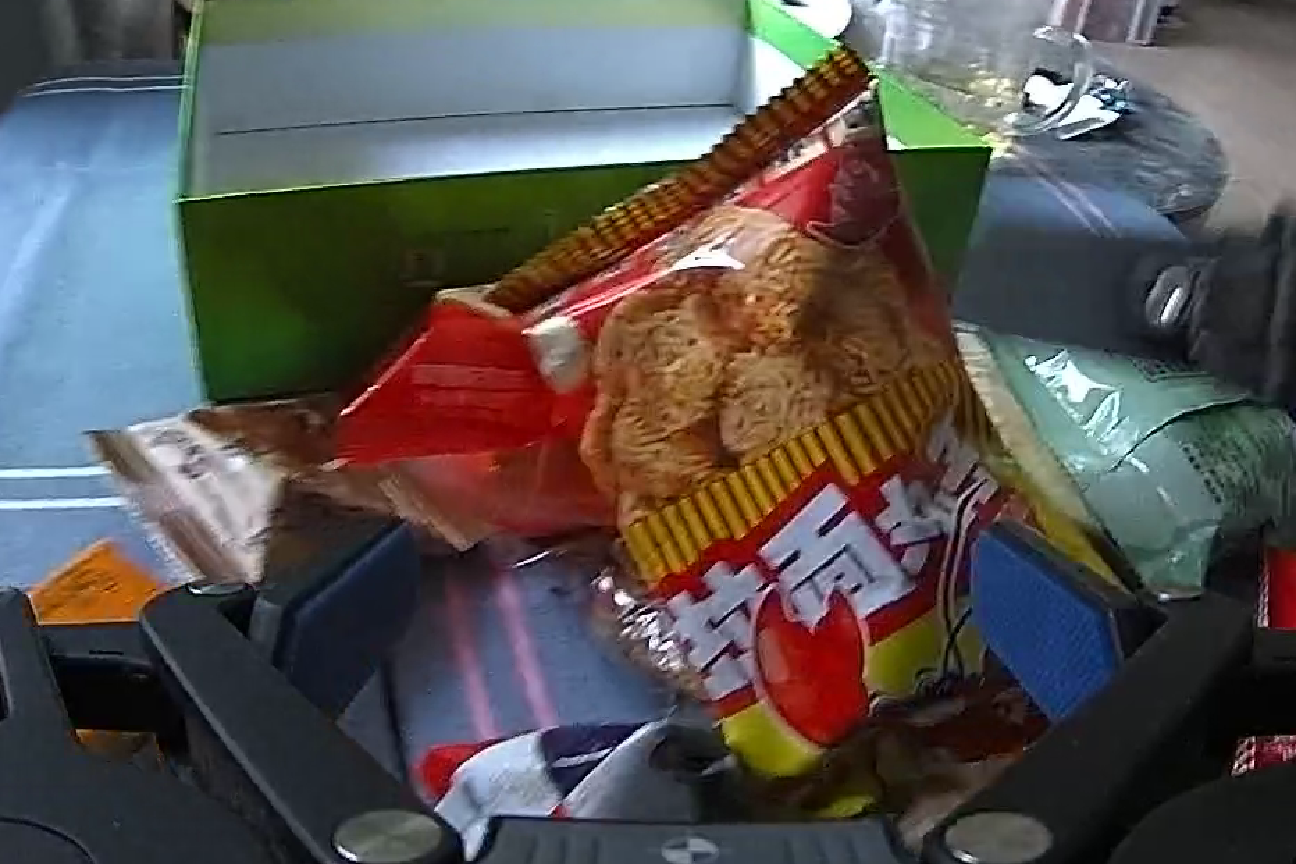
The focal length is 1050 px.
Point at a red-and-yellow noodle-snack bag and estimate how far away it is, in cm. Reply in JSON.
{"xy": [740, 359], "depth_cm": 18.8}
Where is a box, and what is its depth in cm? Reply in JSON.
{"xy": [377, 146], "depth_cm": 45.0}
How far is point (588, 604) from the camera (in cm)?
25.1
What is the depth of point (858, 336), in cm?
18.7
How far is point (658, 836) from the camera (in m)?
0.062
